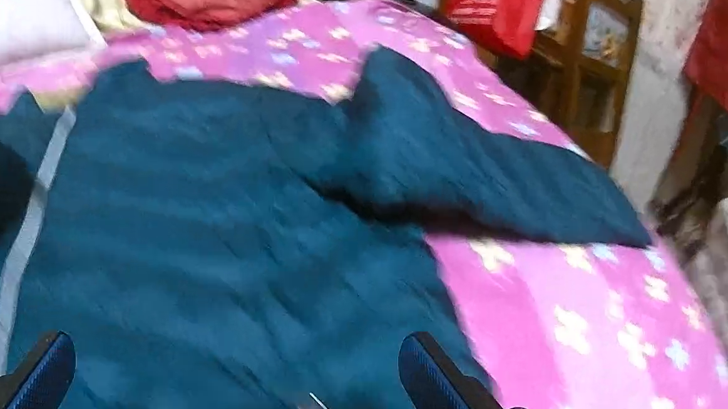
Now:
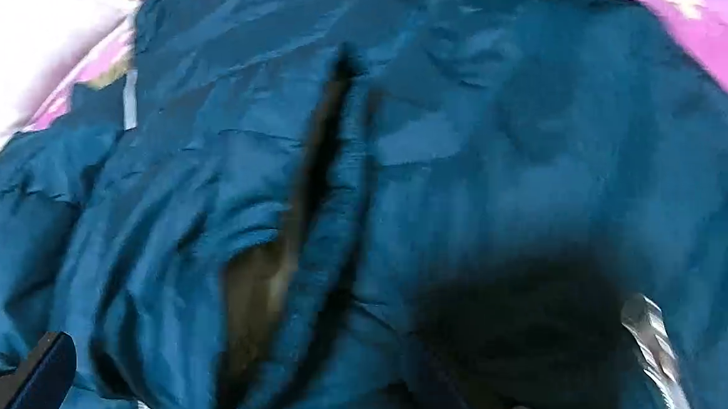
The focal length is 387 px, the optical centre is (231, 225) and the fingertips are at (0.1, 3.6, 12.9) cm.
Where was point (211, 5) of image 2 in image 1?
[155, 103]
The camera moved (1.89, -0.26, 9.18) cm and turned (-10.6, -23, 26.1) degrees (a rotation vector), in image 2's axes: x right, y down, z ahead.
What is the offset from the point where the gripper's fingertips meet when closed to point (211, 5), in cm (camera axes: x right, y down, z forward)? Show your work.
Same point in image 1: (155, 103)
Lens distortion: too large to triangulate
Depth ≈ 28.3 cm
Right of the camera ≈ -1.7 cm
Down from the camera ≈ -18.2 cm
Offset = (right, down, depth) - fingertips = (-1.7, -18.2, 28.3) - (0.1, 3.6, 12.9) = (-1.8, -21.8, 15.4) cm
Between the fingers? no
